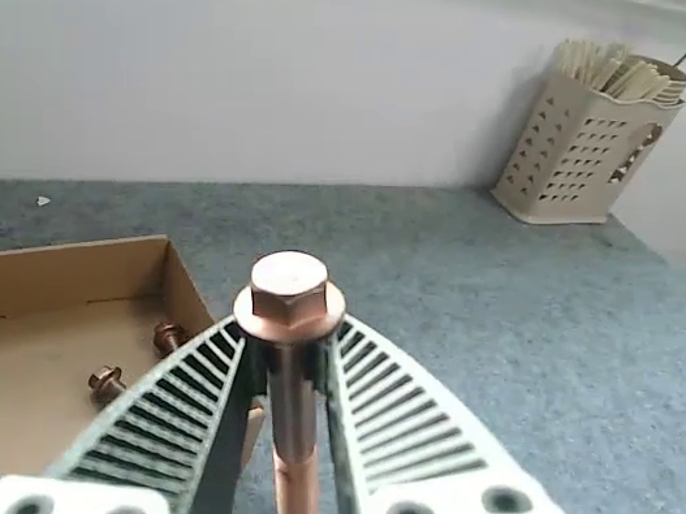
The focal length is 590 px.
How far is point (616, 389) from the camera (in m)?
0.473
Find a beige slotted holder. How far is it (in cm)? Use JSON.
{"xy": [583, 143], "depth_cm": 60.8}
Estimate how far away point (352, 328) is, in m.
0.119
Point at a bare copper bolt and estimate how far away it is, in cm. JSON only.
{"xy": [106, 384], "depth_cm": 33.2}
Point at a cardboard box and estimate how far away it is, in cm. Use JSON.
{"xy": [8, 331], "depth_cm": 36.0}
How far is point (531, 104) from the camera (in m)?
0.656
